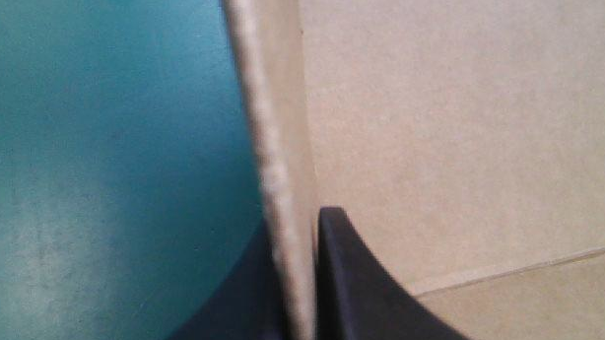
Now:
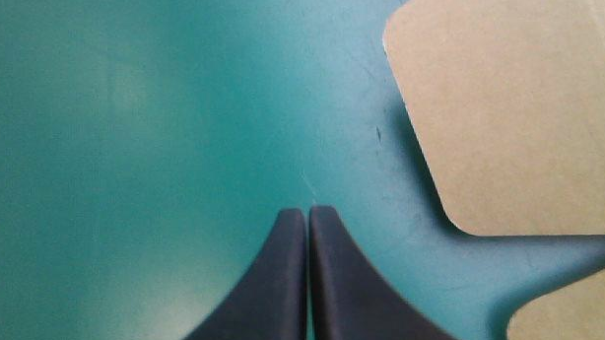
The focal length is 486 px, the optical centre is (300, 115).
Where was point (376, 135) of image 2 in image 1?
out of view
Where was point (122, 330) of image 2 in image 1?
out of view
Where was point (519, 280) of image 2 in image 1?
out of view
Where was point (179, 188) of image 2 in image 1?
out of view
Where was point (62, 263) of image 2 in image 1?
out of view
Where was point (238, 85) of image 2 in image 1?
out of view
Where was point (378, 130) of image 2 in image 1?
out of view
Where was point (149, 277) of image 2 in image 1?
out of view
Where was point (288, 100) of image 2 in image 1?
out of view
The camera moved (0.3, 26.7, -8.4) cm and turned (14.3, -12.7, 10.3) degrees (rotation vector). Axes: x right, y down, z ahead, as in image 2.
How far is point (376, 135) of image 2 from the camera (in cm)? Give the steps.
Match in image 1: out of view, so can't triangulate
Depth: about 31.7 cm
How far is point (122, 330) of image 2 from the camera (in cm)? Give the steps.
Match in image 1: out of view, so can't triangulate
Depth: about 30.1 cm
